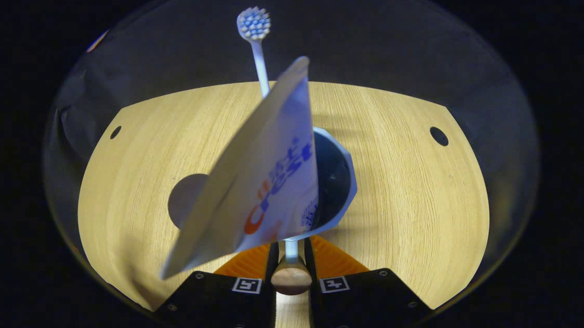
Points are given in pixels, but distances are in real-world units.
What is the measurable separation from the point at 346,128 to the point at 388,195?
0.454ft

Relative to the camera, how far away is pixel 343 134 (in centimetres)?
25.7

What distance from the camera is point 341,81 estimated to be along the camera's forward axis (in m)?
0.317

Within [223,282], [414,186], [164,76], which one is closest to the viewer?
[223,282]

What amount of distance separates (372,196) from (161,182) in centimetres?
31.6

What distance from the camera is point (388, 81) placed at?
0.279 metres

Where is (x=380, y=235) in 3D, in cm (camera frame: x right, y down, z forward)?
(11.3, 10.2, 17.2)

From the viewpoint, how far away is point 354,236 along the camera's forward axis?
17.3cm

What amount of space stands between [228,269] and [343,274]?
0.232 ft

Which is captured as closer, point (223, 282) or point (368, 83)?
point (223, 282)

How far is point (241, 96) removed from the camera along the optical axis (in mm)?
306

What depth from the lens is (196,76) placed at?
0.296 metres

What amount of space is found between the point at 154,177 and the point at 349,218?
31.0 centimetres

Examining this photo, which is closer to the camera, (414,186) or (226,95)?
(414,186)

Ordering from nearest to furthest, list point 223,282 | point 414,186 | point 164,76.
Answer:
point 223,282 → point 414,186 → point 164,76

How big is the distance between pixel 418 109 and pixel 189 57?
0.553 m

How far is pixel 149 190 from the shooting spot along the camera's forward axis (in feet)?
0.650

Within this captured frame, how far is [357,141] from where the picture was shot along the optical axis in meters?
0.248

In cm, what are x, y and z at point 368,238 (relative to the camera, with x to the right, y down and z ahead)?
(9.5, 10.4, 17.1)

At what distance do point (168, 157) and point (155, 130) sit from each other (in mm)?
119

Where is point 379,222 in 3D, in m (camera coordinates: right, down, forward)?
(0.111, 0.084, 0.180)

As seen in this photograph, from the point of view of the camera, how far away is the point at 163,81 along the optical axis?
0.290 m

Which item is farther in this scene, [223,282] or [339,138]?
[339,138]
